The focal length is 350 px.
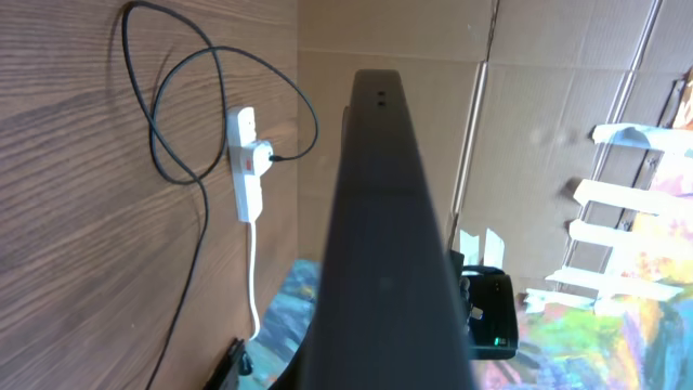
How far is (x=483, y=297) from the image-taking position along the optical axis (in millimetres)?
268

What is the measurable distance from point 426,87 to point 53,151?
72.2 centimetres

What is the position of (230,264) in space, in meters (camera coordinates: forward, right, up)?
(0.633, -0.212, -0.124)

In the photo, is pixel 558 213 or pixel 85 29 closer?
pixel 85 29

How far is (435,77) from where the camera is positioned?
815 mm

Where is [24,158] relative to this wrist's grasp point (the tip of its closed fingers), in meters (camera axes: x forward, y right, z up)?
(0.172, -0.247, 0.062)

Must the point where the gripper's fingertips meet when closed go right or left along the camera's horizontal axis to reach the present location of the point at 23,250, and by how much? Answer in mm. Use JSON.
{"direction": "left", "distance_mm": 255}

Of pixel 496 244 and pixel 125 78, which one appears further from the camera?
pixel 496 244

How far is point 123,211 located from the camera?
37.1 centimetres

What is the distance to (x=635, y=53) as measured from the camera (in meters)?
0.72

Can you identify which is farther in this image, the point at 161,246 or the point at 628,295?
the point at 628,295

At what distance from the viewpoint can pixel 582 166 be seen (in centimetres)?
82.8

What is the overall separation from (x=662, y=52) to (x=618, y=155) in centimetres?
22.0

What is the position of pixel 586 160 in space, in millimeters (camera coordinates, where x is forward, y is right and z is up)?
(821, 562, 82)

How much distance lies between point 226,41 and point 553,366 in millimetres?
1238

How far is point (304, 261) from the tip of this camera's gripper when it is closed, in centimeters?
103.4

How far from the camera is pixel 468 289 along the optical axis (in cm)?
27.0

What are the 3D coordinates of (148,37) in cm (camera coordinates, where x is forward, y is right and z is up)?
(37.8, -21.6, 17.2)

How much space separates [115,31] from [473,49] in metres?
0.69

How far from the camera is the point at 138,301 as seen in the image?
16.03 inches

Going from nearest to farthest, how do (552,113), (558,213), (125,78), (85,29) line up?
(85,29) → (125,78) → (552,113) → (558,213)

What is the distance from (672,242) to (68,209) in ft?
3.90

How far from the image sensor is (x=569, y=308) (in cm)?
98.2

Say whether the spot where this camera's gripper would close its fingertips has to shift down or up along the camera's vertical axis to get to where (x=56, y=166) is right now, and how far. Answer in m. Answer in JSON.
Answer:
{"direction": "up", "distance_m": 0.059}

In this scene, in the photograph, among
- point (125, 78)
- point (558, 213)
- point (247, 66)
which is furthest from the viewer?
point (558, 213)

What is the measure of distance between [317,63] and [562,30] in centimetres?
54.0

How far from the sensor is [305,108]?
0.91 metres
